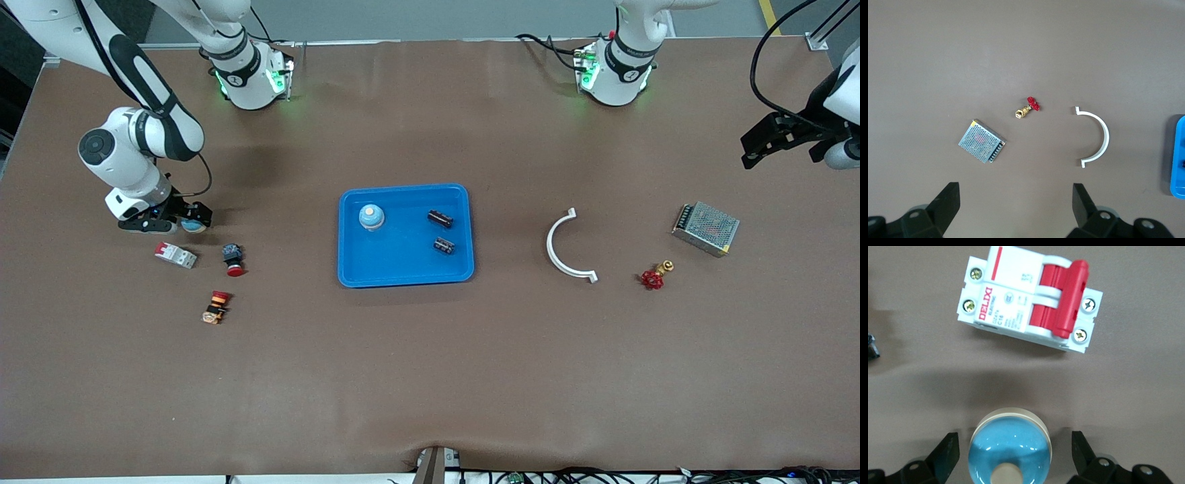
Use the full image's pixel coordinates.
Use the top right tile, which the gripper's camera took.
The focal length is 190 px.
Q1. Estimate the true distance between the point at (1074, 126) and the white curved bracket at (1106, 137). Measure in mm. Number only.
A1. 106

Q2. Need depth of the white curved bracket at (1106, 137) from the camera. Measure in mm. Number only.
A2. 599

Q3. What depth would a depth sensor at the camera report for the red-handled valve at (1028, 107)? Measure in mm. Number only.
A3. 610

Q4. i need the depth for the point at (1137, 10)
Measure in mm. Number only.
A4. 564

Q5. From the viewpoint of this shot, is the point at (1074, 126) under 300 mm away? Write 1 for yes and 0 for no.
A5. 0

Q6. what's the real distance the point at (1162, 132) to the red-handled valve at (1028, 107)
Measure in mm. Number only.
A6. 428

Q7. Please report the distance between the lens and the point at (1034, 32). Measure in mm. Number only.
A7. 601

